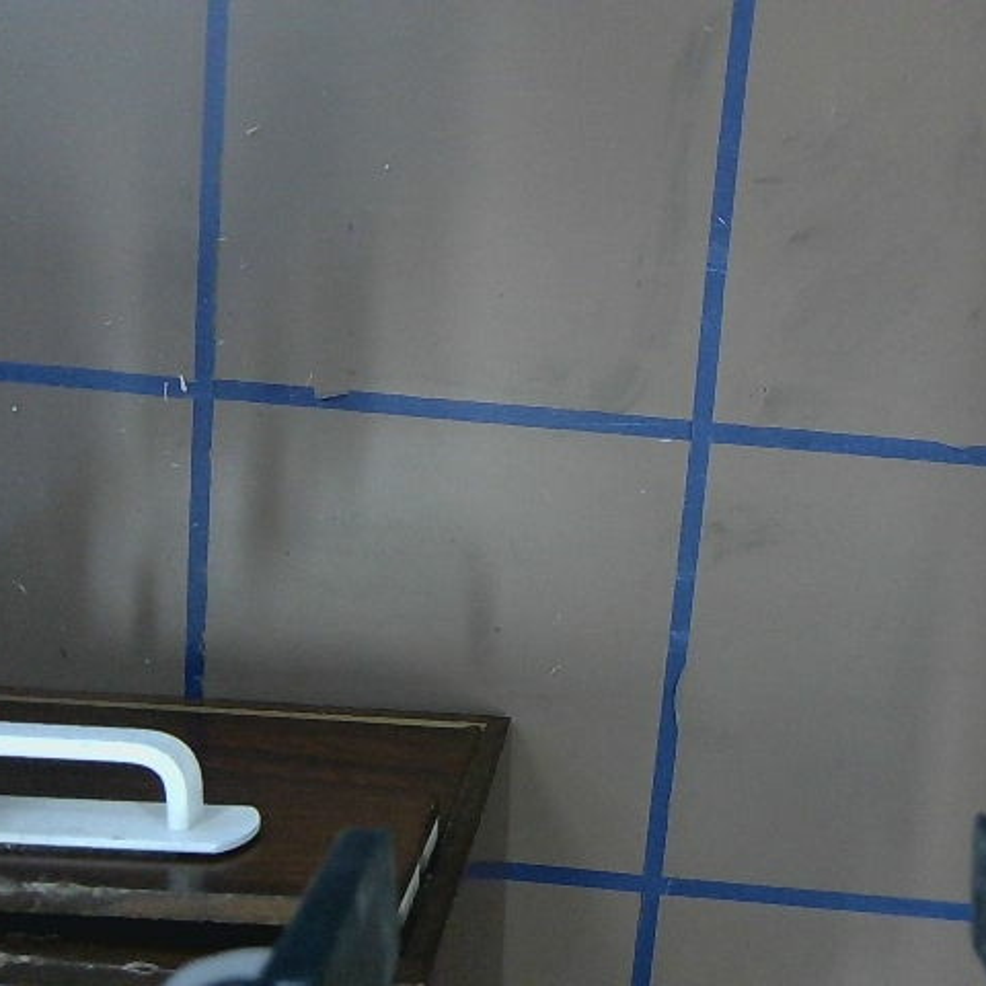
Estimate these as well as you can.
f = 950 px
Looking at the gripper, is the white bar handle off to its left or its right? Tell me briefly.
Answer: Left, as far as I can tell.
Depth estimate for the white bar handle, please. Tell me briefly.
Answer: About 352 millimeters.
